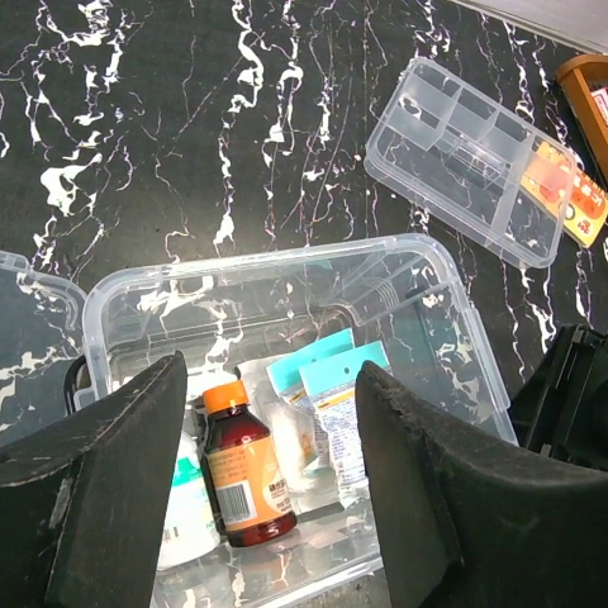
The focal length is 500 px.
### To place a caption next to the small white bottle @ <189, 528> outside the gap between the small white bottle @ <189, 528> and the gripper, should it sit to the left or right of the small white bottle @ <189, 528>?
left

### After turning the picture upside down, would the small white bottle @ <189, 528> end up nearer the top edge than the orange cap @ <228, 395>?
yes

